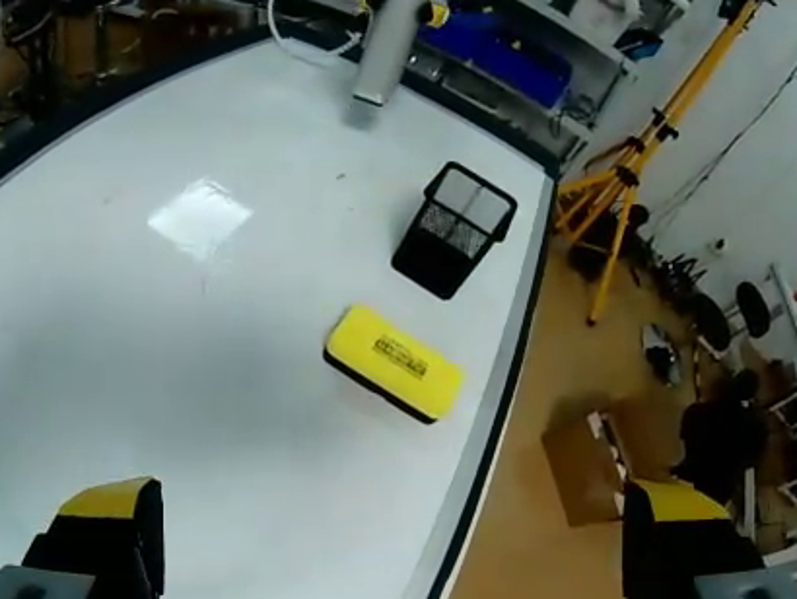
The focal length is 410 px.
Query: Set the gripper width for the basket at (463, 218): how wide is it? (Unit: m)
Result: 0.067 m
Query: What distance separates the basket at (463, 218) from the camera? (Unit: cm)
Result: It's about 33.4 cm away.
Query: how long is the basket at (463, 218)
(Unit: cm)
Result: 12.0 cm, roughly.
